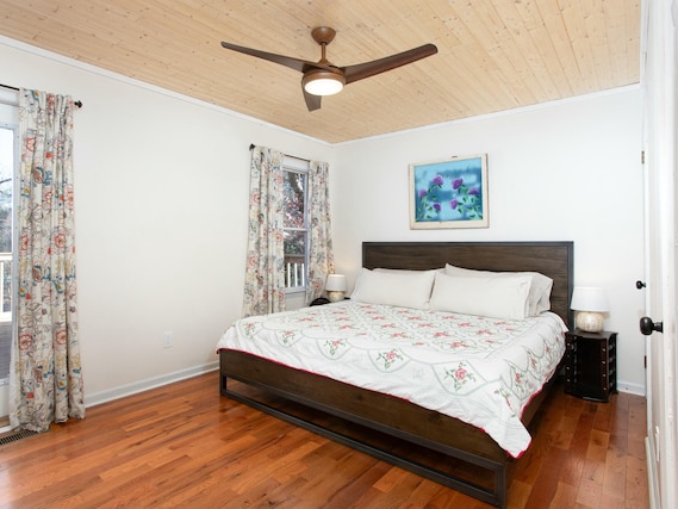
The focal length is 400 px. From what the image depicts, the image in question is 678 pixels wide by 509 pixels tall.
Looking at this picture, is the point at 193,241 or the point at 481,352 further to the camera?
the point at 193,241

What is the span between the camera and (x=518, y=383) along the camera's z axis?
2.15m

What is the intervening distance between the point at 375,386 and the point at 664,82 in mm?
1874

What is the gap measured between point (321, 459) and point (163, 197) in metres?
2.55

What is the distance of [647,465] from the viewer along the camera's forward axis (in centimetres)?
225

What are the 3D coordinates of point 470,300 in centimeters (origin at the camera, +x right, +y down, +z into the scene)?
(115, 41, 356)

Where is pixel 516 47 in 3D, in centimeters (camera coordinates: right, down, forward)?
(121, -141, 277)

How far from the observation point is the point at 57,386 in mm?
2716

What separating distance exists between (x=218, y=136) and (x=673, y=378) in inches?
155

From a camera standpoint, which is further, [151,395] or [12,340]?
[151,395]

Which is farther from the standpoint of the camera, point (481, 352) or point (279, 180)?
point (279, 180)

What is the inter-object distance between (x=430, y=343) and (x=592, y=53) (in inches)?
92.0

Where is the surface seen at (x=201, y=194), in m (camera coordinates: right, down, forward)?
(-1.33, -0.58, 3.84)

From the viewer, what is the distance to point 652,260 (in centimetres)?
187

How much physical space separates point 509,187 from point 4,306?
437 cm

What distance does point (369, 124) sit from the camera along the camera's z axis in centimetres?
449

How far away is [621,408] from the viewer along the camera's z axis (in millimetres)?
3124

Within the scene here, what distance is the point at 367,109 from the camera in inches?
157

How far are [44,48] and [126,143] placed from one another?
2.63 feet

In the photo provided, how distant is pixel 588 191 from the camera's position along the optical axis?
3.64m

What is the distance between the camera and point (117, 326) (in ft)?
10.5

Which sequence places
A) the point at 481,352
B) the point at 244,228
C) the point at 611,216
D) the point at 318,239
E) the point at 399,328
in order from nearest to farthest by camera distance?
the point at 481,352 < the point at 399,328 < the point at 611,216 < the point at 244,228 < the point at 318,239

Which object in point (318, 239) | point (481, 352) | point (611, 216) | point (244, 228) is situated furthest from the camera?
point (318, 239)
